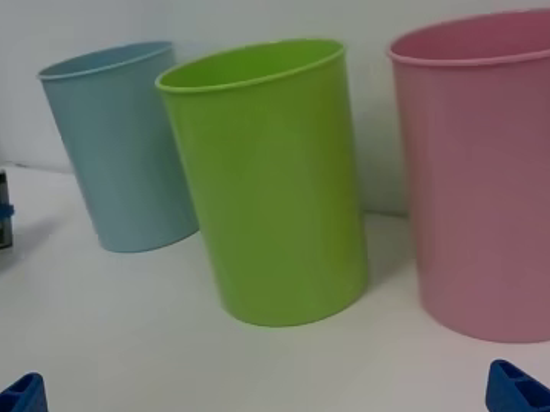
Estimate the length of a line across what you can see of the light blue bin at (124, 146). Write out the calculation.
True size ≈ 25.4 cm
Opposite edges: (103, 51), (150, 249)
Size in the image = √((150 - 103)² + (249 - 51)²) = 204 px
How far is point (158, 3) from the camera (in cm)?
70.1
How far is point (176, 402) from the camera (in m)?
0.478
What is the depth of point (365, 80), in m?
0.612
